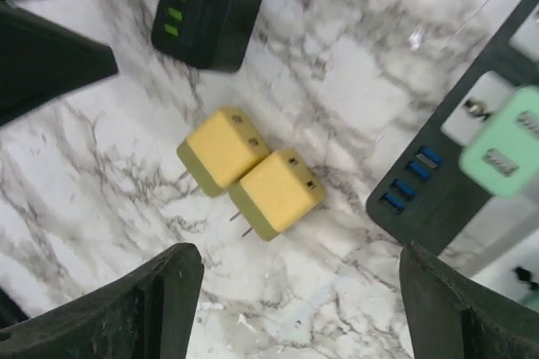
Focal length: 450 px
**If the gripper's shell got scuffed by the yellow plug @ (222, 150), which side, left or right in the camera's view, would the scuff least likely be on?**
right

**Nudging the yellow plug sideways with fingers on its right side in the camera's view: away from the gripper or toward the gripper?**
away from the gripper

